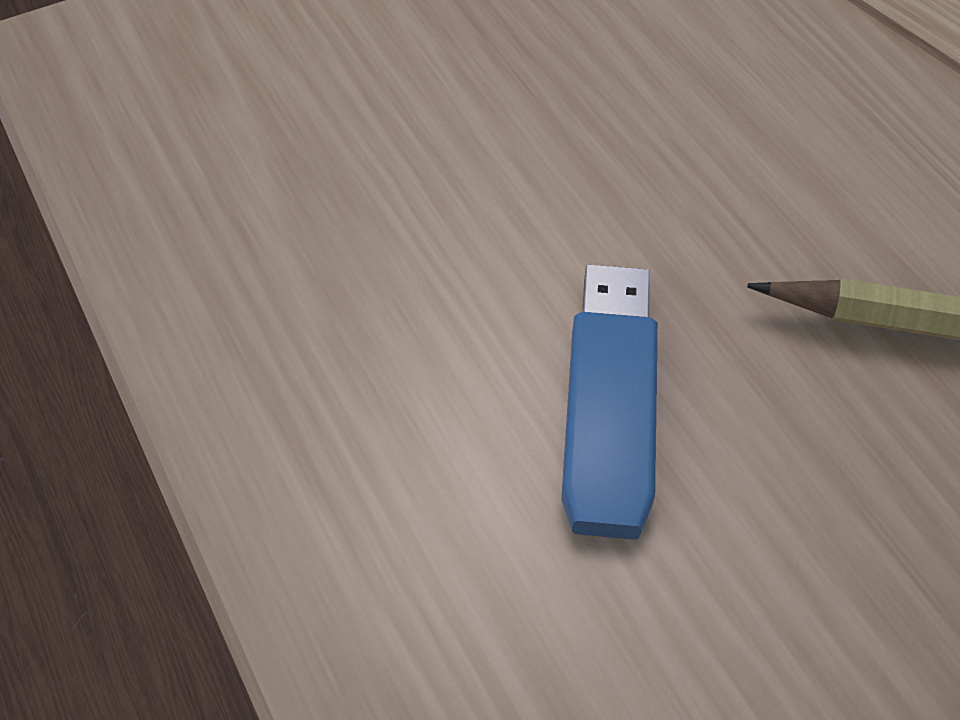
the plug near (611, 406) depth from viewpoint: 7.9 in
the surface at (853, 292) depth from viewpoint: 8.3 in
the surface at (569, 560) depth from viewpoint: 7.5 in
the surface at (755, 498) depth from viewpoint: 7.8 in
